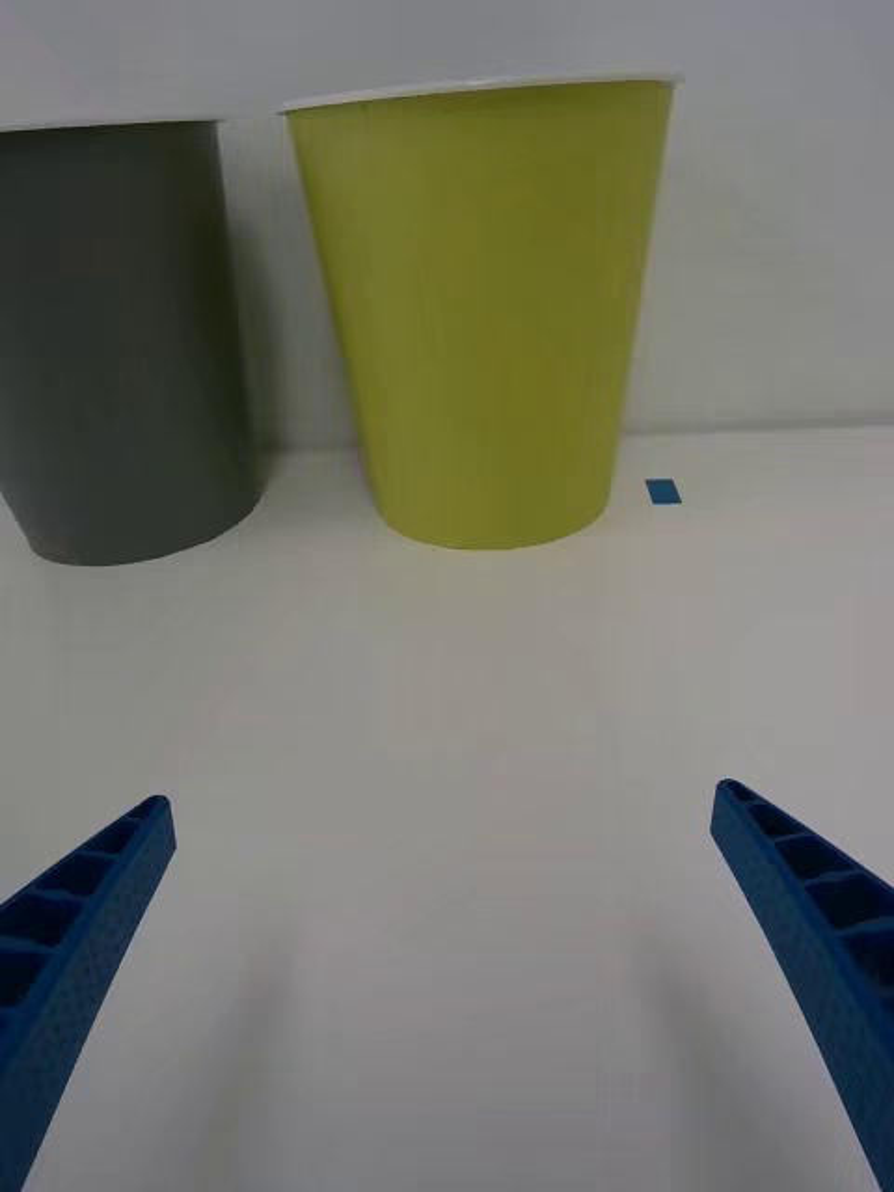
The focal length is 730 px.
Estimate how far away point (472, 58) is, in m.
0.440
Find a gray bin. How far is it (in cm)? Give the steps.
Position in the image: (120, 354)
Opposite edges: (114, 124), (135, 562)
Size in the image = sqrt((135 - 114)^2 + (562 - 124)^2) = 439 px
Actual size ≈ 23.1 cm
Depth = focal length * actual size / size in the image = 730 * 23.1 / 439 = 38.4 cm
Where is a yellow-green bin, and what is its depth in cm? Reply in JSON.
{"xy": [488, 319], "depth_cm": 35.5}
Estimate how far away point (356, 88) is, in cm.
45.0
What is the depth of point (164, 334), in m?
0.394
